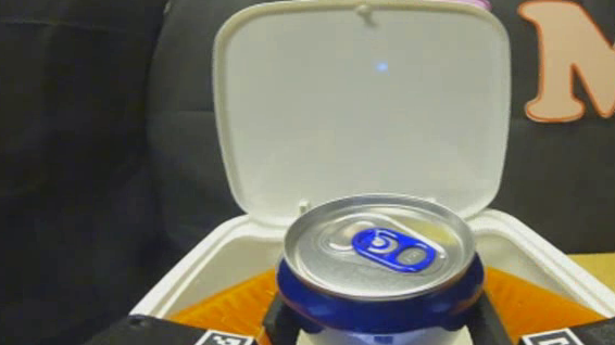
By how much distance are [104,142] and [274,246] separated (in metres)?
0.64

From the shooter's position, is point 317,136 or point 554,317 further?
point 317,136

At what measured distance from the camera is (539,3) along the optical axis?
0.44 meters

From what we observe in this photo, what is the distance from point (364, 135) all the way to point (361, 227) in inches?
4.62

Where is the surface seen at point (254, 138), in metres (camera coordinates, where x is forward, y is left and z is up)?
(0.234, 0.037, 0.026)

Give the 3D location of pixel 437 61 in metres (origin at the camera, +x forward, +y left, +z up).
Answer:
(0.195, -0.081, 0.081)

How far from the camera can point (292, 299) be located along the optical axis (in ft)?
0.35

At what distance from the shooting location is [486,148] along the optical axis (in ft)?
0.69

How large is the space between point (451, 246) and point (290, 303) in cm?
5.8

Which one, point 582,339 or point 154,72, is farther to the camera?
point 154,72

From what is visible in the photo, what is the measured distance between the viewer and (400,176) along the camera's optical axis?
0.751 feet

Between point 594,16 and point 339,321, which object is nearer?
point 339,321

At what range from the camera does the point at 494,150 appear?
209mm

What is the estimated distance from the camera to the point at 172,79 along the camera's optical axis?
77.2 cm

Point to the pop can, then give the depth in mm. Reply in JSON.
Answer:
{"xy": [380, 284], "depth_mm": 95}

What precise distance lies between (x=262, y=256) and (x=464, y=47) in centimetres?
21.2

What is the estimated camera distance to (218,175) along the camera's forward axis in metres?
0.77

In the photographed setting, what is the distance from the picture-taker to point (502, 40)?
17.9 centimetres
